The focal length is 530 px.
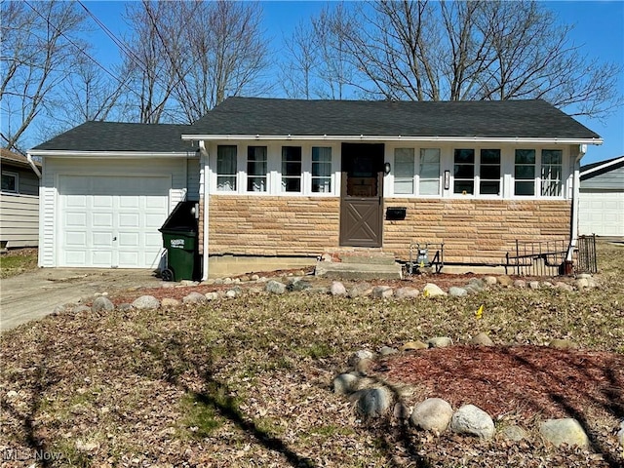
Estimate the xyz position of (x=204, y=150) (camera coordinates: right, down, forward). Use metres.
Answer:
(-2.16, -1.67, 10.62)

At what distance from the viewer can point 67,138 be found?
43.7 feet

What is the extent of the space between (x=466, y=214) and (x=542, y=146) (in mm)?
1979

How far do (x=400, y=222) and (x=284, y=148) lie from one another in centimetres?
284

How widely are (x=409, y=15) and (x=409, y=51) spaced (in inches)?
61.5

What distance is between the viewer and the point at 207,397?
4.04 m

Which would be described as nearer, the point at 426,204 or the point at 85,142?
the point at 426,204

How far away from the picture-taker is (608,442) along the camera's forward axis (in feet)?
10.1

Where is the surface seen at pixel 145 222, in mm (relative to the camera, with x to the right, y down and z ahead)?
(-4072, -275, 12992)

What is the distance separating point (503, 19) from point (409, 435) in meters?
24.4

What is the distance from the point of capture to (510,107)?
42.7ft

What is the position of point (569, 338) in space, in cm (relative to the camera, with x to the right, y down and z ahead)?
(265, 108, 544)

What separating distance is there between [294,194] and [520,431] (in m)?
8.18

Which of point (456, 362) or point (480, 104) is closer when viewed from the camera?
point (456, 362)

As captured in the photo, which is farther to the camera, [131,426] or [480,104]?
[480,104]

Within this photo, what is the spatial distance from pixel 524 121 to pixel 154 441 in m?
10.6

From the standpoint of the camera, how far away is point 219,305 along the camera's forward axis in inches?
288

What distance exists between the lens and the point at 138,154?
1242 cm

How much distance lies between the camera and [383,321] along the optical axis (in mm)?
6305

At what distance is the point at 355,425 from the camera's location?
11.5 ft

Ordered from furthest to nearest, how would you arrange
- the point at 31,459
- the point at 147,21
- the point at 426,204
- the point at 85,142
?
the point at 147,21, the point at 85,142, the point at 426,204, the point at 31,459

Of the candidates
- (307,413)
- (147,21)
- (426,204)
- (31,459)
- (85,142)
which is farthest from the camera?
(147,21)

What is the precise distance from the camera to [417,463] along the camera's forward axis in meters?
2.99
